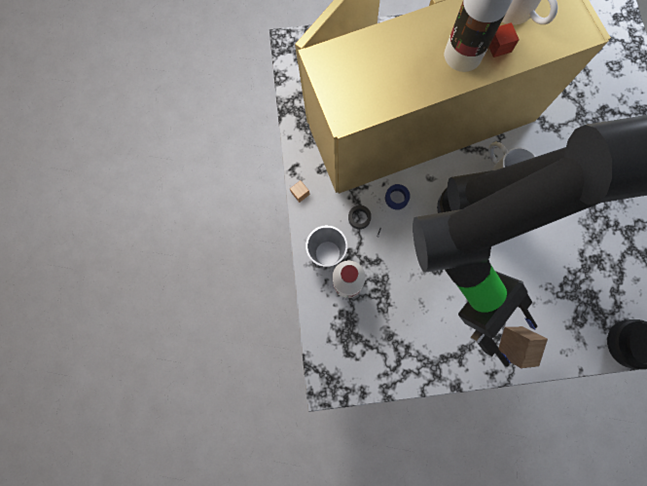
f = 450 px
Q1. Depth estimate for point (510, 106), please. Measure in cm.
A1. ~82.5 cm.

Q2. The cube near (300, 191) vs point (558, 201), which is nearer the lens?
A2. Point (558, 201).

Q3. Can you tell me whether the block near (522, 347) or point (383, 336) is closer to the camera?
A3. The block near (522, 347).

Q4. Can you estimate how far the cube near (300, 191) is from point (163, 278), in cm?
A4. ~84.8 cm.

